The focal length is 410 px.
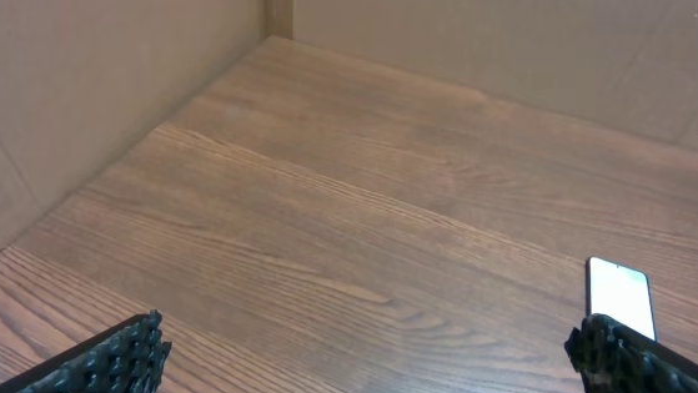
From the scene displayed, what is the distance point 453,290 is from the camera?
1.655ft

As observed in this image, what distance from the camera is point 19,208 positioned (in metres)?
0.504

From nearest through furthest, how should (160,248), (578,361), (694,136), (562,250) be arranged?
(578,361) < (160,248) < (562,250) < (694,136)

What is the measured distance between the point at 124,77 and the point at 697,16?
2.926 ft

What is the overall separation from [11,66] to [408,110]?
0.577 m

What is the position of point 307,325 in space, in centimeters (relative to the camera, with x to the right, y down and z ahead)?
(-4.6, 14.5, 46.1)

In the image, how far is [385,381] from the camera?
42.4cm

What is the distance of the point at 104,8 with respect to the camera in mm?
534

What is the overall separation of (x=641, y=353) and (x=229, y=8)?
870 mm

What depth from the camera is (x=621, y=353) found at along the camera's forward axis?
7.7 centimetres

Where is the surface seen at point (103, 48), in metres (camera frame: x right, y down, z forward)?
(-0.332, -0.201, 0.549)

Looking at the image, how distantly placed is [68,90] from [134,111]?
0.119 meters

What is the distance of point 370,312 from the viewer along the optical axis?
1.564 ft

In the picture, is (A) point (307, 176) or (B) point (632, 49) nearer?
(A) point (307, 176)

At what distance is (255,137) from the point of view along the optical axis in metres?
0.677

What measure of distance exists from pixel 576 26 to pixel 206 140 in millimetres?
664

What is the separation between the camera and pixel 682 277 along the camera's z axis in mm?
542

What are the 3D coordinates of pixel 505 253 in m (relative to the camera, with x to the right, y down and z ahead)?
(0.213, 0.078, 0.548)

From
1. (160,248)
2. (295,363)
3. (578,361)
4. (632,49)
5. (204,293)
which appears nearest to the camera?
(578,361)

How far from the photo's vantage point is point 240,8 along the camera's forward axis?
0.822 m

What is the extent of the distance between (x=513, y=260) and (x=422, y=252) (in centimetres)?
12.5
